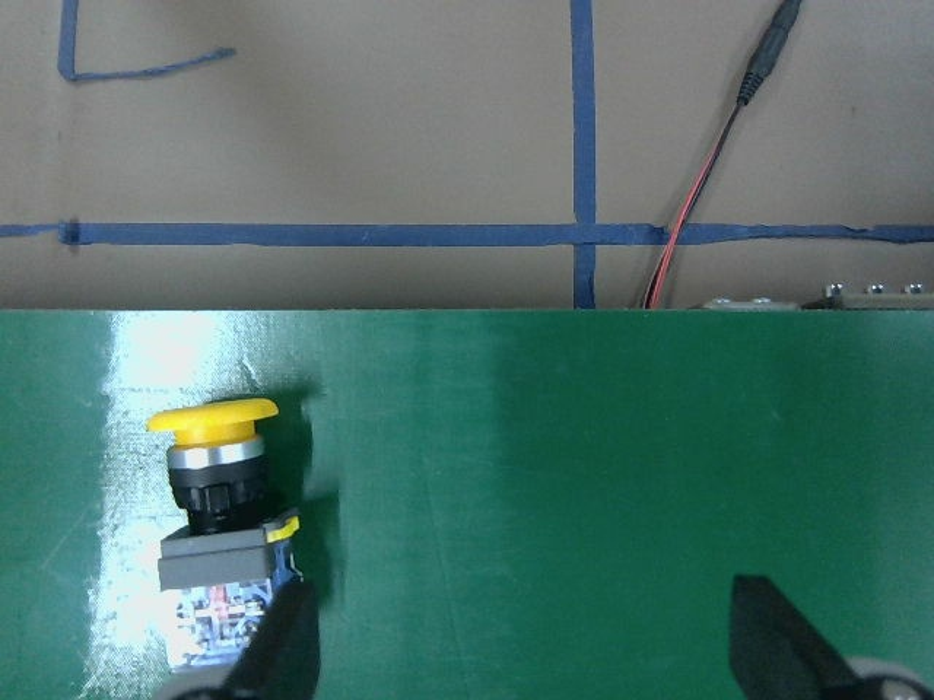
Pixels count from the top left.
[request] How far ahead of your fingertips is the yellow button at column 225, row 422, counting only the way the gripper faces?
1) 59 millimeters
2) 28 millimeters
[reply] 1
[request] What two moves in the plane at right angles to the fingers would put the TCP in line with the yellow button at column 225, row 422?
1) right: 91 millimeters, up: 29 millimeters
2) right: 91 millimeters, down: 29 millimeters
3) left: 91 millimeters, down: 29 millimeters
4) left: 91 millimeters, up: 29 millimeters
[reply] 4
